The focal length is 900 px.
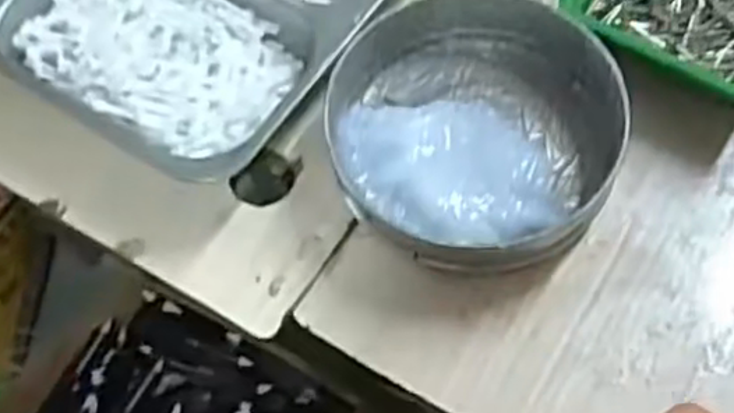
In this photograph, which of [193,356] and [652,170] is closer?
[652,170]

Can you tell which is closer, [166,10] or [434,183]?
[434,183]

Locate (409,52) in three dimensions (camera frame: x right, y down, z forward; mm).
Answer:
(24, -83, 482)

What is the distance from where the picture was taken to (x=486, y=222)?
1.360 ft

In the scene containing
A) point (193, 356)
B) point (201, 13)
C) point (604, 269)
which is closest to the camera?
point (604, 269)

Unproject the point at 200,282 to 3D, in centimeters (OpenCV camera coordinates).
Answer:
(-7.7, 3.6, 43.4)

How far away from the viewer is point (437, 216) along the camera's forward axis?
0.418 m

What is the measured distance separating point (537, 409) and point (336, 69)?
18.4 cm

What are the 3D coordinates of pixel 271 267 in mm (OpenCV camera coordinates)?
(-44, 29, 437)

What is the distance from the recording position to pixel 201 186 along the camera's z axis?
437 millimetres

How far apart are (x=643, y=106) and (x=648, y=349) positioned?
5.20 inches

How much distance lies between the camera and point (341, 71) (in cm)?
43.5

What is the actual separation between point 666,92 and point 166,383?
516mm

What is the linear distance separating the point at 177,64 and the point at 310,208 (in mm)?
98

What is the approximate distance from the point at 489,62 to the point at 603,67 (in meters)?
0.065

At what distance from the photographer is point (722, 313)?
0.399 metres

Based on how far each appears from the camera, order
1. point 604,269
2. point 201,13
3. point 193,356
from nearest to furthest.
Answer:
1. point 604,269
2. point 201,13
3. point 193,356

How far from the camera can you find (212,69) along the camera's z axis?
0.456 m

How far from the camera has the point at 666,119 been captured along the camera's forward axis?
0.452 m

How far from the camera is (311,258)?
1.435 feet

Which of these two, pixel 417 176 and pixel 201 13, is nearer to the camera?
pixel 417 176

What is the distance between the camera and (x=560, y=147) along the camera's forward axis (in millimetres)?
451

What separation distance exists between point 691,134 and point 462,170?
0.410 feet
